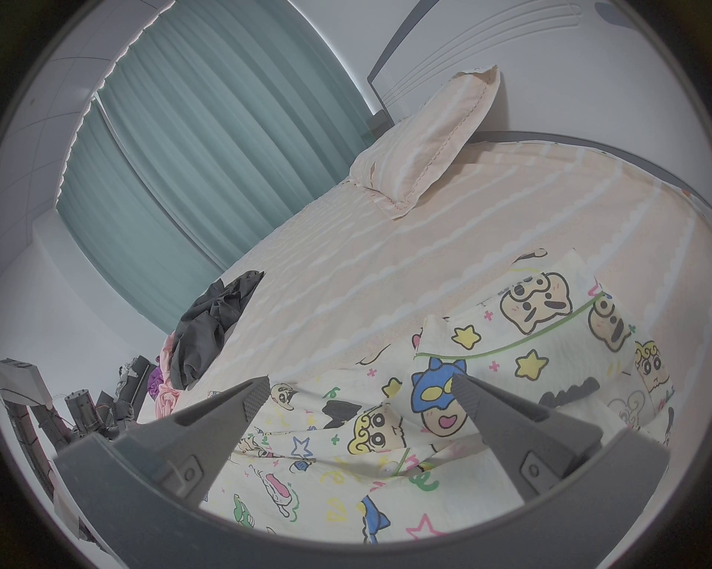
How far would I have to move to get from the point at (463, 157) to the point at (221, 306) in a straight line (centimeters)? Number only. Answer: 74.3
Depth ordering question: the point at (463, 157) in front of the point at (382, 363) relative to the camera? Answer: no
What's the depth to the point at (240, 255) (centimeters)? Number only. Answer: 151.8
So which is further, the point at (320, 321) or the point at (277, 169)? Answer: point at (277, 169)
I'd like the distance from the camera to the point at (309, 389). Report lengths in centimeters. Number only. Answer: 18.3
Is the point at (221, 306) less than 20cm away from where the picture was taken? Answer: no
